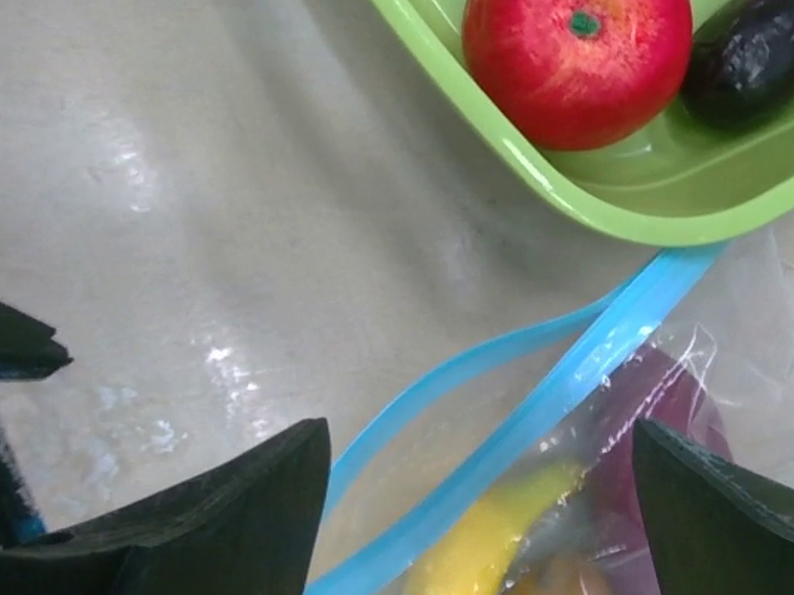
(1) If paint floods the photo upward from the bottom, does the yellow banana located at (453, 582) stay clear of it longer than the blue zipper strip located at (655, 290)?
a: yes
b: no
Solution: b: no
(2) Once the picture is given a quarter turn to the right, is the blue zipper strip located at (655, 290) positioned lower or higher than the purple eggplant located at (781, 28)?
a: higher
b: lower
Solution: a: higher
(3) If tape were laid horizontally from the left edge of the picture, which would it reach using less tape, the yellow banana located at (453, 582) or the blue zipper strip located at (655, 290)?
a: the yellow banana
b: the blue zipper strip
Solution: a: the yellow banana
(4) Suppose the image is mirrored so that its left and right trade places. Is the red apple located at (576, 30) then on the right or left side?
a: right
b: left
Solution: b: left
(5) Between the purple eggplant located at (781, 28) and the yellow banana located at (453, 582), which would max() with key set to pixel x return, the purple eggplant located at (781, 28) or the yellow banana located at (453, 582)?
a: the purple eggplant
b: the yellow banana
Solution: a: the purple eggplant
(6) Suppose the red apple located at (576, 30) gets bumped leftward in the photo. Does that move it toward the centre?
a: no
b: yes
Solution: b: yes
